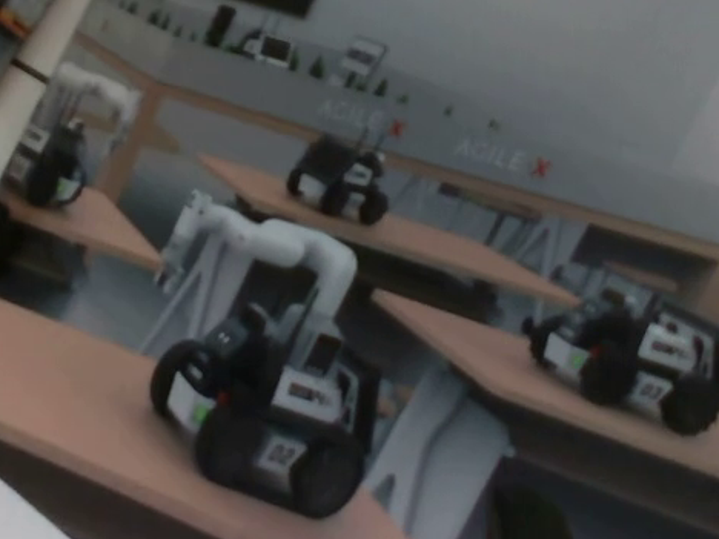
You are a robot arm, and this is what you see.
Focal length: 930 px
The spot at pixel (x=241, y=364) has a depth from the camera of 9 inches.
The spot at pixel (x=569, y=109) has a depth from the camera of 8 inches.
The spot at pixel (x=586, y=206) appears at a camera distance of 8 inches.
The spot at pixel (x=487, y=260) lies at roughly 8 inches from the camera.
